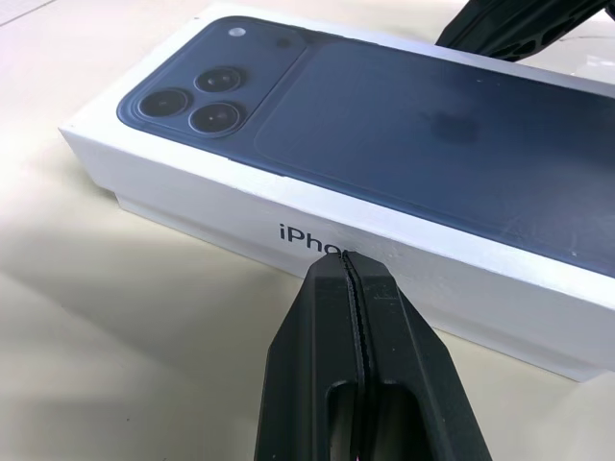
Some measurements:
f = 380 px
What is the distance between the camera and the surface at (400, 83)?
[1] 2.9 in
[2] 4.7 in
[2]
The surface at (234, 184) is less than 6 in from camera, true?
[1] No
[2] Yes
[2]
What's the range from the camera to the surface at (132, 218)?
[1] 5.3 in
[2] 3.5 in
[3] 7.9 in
[1]
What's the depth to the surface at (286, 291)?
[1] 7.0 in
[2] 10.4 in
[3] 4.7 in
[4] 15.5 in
[3]
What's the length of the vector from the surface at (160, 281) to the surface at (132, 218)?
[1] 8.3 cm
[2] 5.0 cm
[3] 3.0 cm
[3]
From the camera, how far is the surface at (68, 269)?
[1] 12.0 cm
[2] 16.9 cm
[1]
